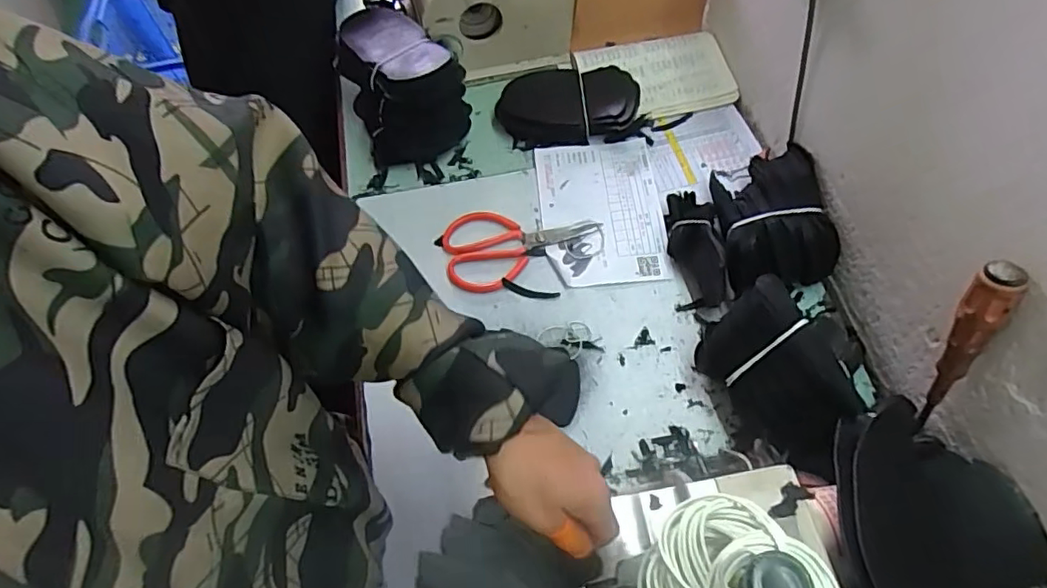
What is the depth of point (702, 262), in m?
0.648
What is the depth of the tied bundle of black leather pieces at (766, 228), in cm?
66.4
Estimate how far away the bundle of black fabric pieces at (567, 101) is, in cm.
77.9
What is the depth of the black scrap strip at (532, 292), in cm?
67.5
